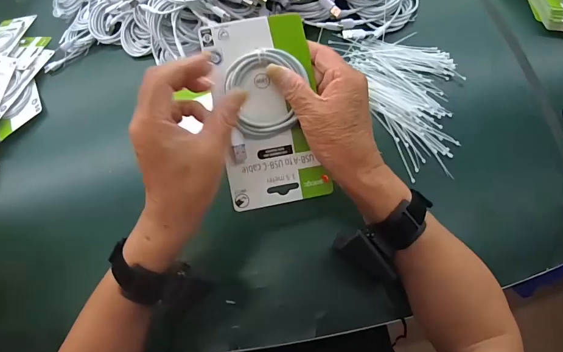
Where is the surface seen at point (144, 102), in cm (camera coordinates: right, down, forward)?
(-10.4, -5.9, 27.6)

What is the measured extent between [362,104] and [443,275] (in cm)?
17.2

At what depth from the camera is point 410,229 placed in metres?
0.332

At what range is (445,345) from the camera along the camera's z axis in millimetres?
324

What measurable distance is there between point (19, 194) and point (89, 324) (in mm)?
350

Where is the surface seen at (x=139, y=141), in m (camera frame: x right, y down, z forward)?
(-0.111, -0.028, 0.281)

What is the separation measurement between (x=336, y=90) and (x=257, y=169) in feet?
0.345

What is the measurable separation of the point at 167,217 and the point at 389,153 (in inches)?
11.21

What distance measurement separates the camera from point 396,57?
0.491 m

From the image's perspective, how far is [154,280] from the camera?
12.23 inches

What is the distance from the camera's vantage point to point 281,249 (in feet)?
1.456

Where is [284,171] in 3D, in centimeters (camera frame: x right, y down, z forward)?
(0.3, -0.4, 36.3)

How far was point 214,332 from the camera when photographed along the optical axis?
1.335 ft

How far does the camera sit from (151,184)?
0.294 meters

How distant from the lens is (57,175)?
1.721ft

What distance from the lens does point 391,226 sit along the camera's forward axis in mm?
341
